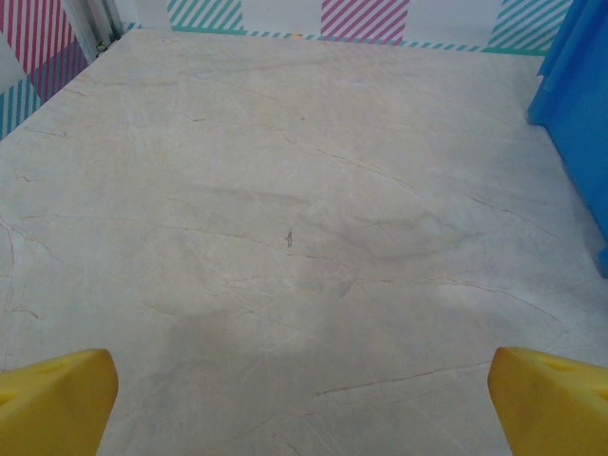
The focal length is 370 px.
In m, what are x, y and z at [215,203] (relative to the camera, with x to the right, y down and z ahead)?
(-0.050, -0.015, 0.222)

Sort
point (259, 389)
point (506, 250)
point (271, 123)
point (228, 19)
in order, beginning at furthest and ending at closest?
point (228, 19), point (271, 123), point (506, 250), point (259, 389)

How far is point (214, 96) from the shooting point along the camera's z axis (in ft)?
1.001

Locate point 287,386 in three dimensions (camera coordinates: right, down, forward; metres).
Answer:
(-0.005, 0.064, 0.153)

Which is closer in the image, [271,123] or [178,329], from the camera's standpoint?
[178,329]

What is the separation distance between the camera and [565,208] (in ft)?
0.722

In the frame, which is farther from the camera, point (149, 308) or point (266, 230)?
point (266, 230)

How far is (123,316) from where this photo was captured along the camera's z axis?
0.173 meters

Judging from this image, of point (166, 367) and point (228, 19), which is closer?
point (166, 367)

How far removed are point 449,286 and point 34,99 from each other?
422 millimetres

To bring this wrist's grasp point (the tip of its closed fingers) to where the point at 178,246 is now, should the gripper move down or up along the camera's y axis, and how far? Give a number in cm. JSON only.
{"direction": "up", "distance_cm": 2.6}

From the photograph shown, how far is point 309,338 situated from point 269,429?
40 millimetres

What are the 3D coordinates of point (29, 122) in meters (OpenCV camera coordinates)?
(-0.205, -0.082, 0.281)

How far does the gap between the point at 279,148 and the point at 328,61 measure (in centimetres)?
14.1

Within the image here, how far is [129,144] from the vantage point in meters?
0.262

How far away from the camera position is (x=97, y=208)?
0.220 meters

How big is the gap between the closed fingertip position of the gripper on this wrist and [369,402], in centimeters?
7.1

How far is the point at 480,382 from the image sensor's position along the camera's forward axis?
6.03 inches

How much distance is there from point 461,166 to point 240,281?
0.537ft

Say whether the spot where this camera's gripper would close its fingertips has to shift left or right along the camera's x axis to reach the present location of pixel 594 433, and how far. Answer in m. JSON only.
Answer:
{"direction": "right", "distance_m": 0.049}

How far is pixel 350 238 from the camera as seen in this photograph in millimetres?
204

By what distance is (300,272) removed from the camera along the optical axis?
190 millimetres

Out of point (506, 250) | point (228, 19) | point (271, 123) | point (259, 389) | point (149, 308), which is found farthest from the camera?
point (228, 19)

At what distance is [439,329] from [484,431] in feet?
0.141

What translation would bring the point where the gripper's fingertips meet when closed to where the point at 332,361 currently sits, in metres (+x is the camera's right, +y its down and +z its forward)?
(0.014, 0.021, 0.067)

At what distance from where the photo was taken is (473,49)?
390mm

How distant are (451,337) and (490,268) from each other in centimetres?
4.9
